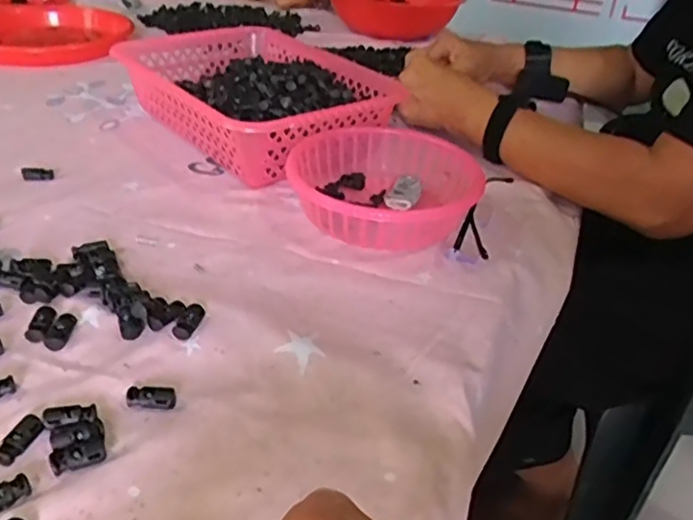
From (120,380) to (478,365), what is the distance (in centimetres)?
22.7

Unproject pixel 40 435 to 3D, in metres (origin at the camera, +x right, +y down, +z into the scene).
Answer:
(-0.165, 0.094, 0.346)

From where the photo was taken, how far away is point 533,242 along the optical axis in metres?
0.556

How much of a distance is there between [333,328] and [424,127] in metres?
0.357

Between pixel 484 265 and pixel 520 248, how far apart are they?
0.169ft

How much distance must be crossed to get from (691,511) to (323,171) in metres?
0.672

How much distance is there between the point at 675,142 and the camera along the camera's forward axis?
566 millimetres

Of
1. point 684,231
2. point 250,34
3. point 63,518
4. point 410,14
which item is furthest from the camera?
point 410,14

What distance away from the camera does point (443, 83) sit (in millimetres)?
687

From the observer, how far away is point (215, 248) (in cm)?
51.8

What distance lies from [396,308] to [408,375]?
0.072 meters

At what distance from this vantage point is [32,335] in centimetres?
41.5

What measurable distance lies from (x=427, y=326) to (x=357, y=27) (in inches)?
30.93

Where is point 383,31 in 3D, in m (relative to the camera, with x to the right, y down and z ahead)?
(0.063, -0.391, 1.095)

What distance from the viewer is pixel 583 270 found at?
612 mm

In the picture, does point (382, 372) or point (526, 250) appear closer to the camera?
point (382, 372)

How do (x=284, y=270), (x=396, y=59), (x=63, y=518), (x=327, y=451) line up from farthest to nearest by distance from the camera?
(x=396, y=59) > (x=284, y=270) > (x=327, y=451) > (x=63, y=518)

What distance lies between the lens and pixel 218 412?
378 millimetres

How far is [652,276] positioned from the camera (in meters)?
0.613

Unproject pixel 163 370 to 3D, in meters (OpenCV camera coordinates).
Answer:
(-0.114, 0.069, 0.398)

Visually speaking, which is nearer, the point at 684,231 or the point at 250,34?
the point at 684,231

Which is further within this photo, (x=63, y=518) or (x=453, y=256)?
(x=453, y=256)

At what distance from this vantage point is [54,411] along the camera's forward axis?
14.01 inches
